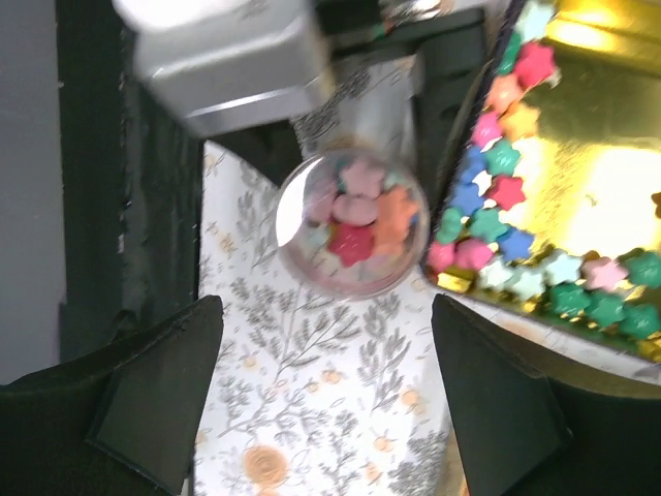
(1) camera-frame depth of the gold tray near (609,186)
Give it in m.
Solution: 0.253 m
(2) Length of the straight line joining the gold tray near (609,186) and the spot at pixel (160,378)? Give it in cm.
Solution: 27.7 cm
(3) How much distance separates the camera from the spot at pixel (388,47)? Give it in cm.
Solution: 13.7 cm
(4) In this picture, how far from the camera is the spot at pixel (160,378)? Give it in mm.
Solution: 95 mm
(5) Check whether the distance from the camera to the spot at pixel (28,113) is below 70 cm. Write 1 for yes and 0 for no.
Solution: 1
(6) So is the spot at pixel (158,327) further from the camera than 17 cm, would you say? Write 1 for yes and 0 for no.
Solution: 0
